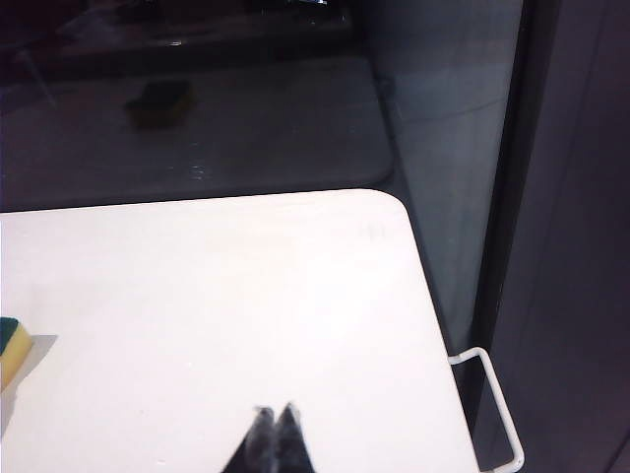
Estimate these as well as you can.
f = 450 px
the sponge at [16, 344] offset from gripper (L/R) = 8.2 inches to the left.
forward gap from the gripper tips along the tool axis to the sponge at [16, 344] = 6.3 inches.
